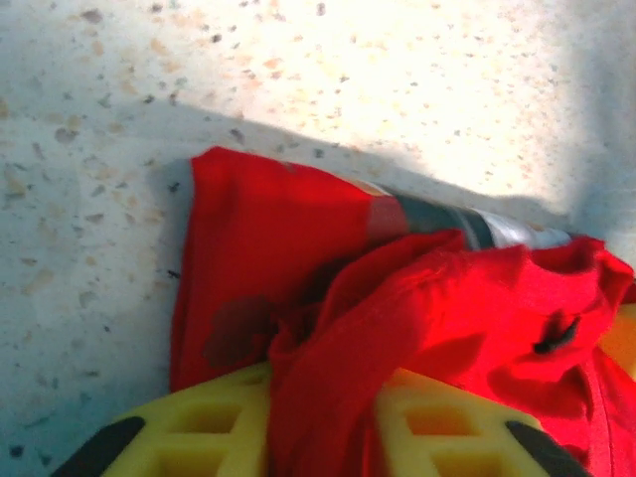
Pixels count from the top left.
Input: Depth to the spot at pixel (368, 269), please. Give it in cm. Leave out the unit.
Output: 9.4
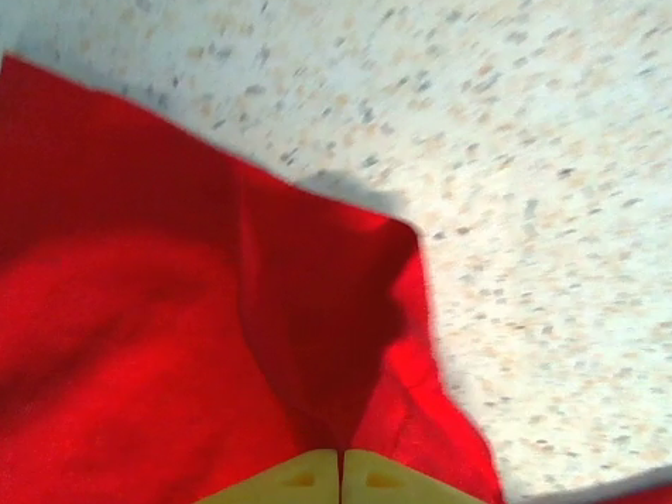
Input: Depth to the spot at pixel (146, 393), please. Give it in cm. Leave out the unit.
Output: 13.8
